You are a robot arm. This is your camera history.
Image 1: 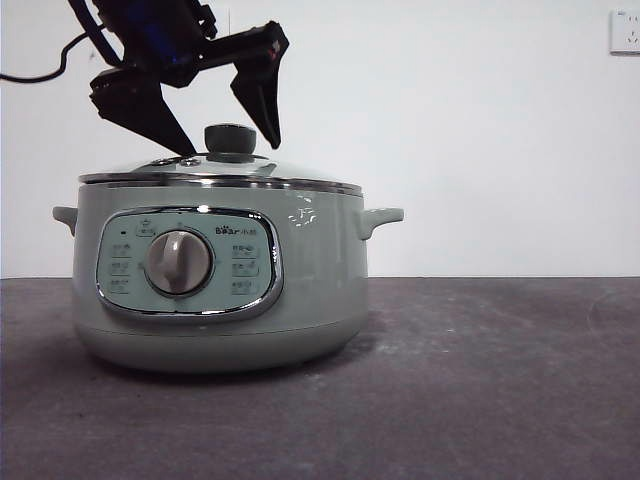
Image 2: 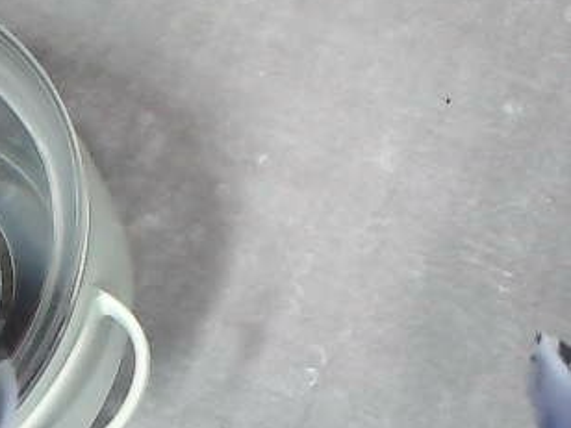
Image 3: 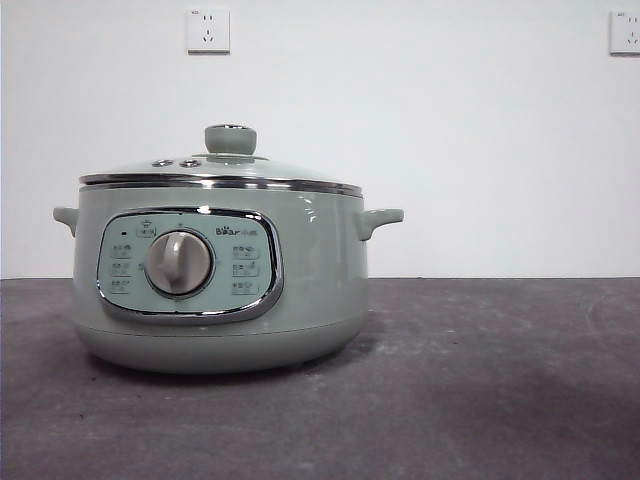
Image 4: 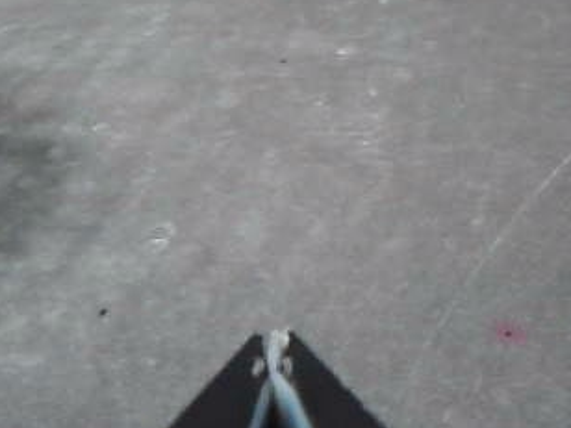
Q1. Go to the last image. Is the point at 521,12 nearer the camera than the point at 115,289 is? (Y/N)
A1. N

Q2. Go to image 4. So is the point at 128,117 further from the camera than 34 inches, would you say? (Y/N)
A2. N

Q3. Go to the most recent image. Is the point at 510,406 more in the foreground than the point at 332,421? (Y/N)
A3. N

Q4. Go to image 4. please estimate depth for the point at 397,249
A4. About 13.7 inches.

